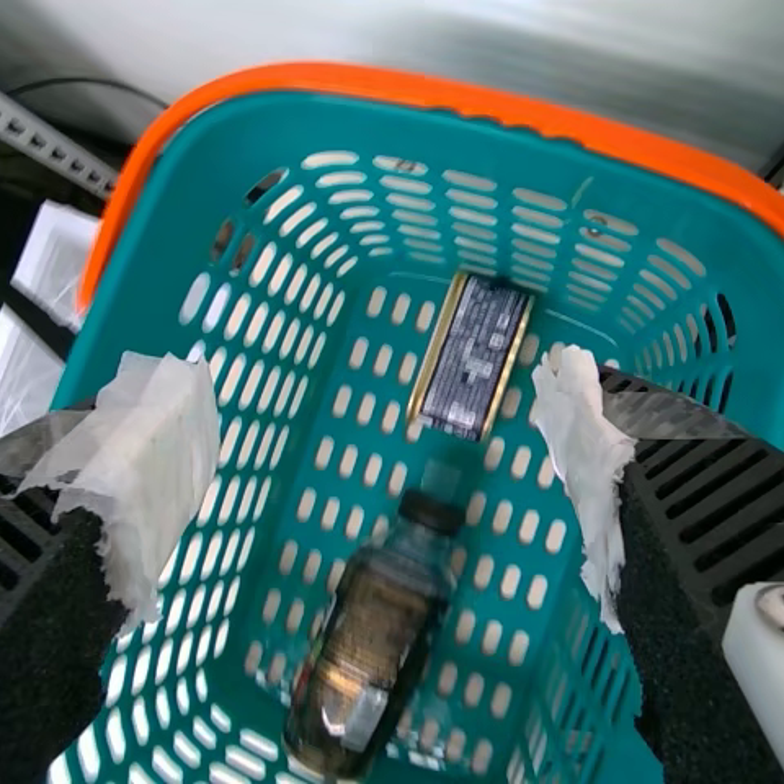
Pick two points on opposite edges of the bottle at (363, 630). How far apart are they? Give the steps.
Physical span ≈ 6.2 cm
Opposite edges: (326, 613), (425, 658)
Span in pixels = √((425 − 326)² + (658 − 613)²) = 109 px
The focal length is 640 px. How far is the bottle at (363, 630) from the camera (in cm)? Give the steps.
Depth = focal length × physical span ÷ span in pixels = 640 × 6.2 ÷ 109 = 36.4 cm
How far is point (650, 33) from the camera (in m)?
0.33
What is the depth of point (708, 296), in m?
0.28
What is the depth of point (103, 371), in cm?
25.8
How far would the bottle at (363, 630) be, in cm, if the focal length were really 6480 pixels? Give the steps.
Depth = focal length × physical span ÷ span in pixels = 6480 × 6.2 ÷ 109 = 368.6 cm
